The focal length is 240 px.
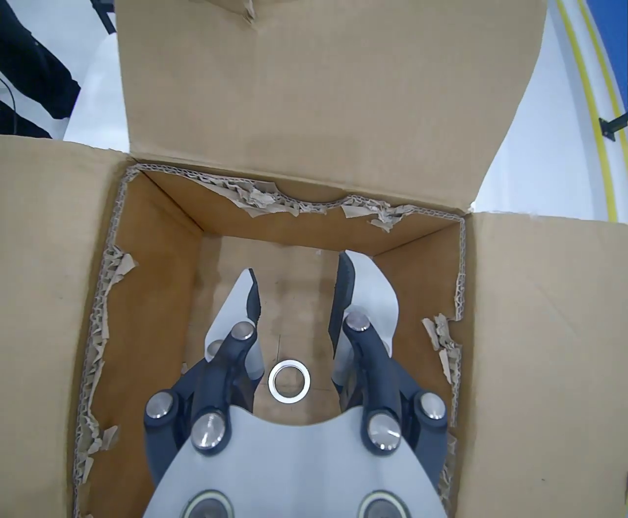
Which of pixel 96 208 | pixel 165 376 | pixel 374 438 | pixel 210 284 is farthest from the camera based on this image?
pixel 210 284

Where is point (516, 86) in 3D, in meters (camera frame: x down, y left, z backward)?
(-0.101, -0.123, -0.131)

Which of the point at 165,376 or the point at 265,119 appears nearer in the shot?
the point at 265,119

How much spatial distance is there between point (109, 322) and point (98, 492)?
107mm

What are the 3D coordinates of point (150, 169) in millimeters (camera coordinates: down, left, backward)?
(-53, 102, -145)

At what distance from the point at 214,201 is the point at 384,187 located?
0.129m

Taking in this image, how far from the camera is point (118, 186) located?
0.137 meters

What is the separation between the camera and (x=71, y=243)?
123 millimetres

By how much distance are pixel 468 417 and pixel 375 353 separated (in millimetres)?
128

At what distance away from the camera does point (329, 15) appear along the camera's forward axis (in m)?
0.111

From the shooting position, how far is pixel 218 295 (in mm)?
285

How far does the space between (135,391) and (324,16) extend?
10.47 inches

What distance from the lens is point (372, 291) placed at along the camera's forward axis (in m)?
0.100

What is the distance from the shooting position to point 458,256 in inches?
6.70

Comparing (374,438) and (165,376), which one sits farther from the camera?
(165,376)

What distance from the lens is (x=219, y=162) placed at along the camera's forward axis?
0.143m

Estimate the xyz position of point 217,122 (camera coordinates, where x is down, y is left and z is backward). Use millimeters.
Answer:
(-75, 54, -132)

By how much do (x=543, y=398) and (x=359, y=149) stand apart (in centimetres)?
19.4

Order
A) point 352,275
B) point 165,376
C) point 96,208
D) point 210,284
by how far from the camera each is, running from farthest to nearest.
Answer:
point 210,284, point 165,376, point 96,208, point 352,275

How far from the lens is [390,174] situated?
0.499 feet

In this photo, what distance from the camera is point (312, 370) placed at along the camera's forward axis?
287 millimetres

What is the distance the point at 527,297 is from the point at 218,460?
0.193 metres

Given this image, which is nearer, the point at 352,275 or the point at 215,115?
the point at 352,275
